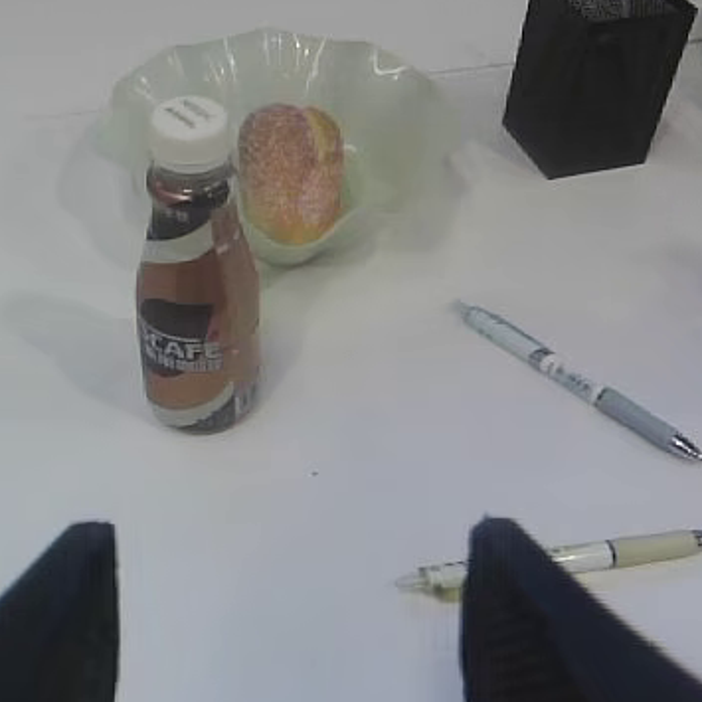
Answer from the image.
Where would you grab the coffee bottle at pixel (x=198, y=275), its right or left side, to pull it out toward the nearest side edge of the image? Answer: left
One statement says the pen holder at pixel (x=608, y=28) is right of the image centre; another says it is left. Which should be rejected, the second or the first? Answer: the second
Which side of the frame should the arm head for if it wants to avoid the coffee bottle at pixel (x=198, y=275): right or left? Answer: right
